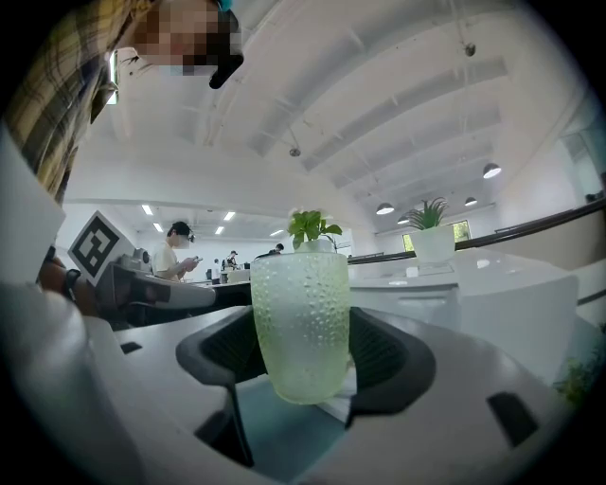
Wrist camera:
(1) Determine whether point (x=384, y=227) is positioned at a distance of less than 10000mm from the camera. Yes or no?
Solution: Yes.
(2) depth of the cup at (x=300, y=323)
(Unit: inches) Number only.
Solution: 3
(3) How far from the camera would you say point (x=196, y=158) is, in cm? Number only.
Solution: 214
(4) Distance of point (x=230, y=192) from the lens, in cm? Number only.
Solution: 261
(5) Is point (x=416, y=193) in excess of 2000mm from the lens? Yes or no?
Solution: Yes.
